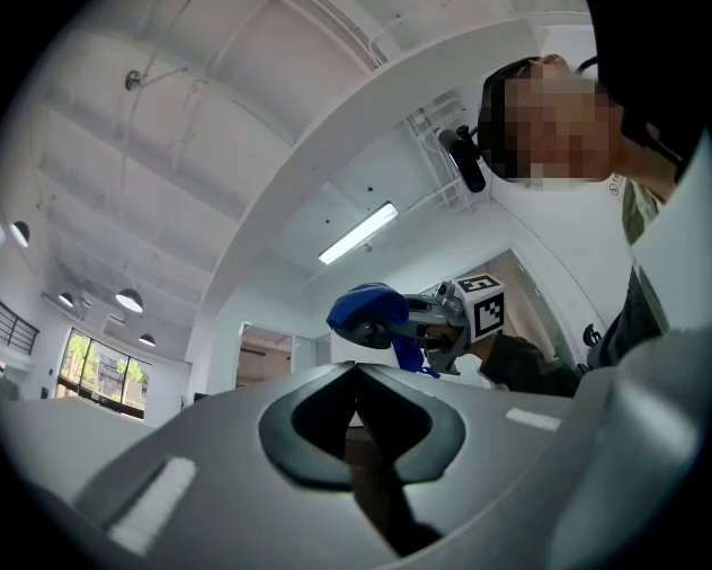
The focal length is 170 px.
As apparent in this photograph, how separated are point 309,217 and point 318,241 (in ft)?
1.620

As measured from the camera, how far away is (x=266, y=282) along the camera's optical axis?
2790 mm

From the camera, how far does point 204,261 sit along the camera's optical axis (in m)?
2.163

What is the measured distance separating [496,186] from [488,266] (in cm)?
105.3

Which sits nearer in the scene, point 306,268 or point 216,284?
point 216,284

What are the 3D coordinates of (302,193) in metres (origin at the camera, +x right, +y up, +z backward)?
(-0.273, 0.468, -0.781)

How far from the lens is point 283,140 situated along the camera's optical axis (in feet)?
4.604

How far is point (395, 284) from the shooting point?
97.88 inches

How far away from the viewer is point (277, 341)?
3650 mm

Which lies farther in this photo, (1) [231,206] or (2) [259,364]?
(2) [259,364]

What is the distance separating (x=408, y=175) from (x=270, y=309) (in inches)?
117.16

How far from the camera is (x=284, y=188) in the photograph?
0.744 m

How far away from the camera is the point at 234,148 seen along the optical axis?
1.322 metres

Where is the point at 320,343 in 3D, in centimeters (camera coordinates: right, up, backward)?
(-68.3, -112.2, -315.1)

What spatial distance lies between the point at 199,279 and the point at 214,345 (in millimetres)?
1261

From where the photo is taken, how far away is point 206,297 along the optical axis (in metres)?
1.396

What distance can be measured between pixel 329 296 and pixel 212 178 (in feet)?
8.648

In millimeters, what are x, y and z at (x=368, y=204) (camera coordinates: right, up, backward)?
(195, 1215, -2408)

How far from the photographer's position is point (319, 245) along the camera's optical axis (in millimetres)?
2952

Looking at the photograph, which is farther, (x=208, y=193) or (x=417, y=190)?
(x=417, y=190)

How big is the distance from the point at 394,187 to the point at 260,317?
285.3 cm

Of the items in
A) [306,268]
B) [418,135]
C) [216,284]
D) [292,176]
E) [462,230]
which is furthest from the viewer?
[306,268]

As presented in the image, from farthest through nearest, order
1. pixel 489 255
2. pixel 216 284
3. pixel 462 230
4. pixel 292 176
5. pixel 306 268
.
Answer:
pixel 306 268, pixel 462 230, pixel 489 255, pixel 216 284, pixel 292 176
